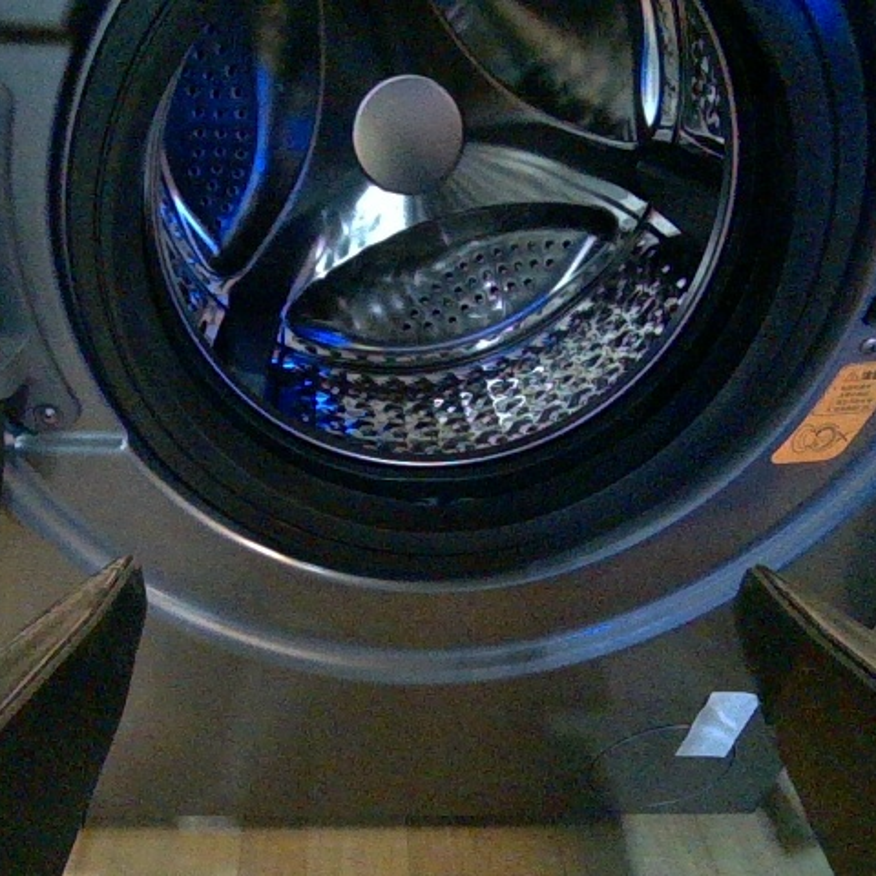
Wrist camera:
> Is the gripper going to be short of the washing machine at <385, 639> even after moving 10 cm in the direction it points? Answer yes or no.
Yes
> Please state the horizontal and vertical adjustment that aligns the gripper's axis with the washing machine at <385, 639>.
Right 0.4 cm and down 26.7 cm
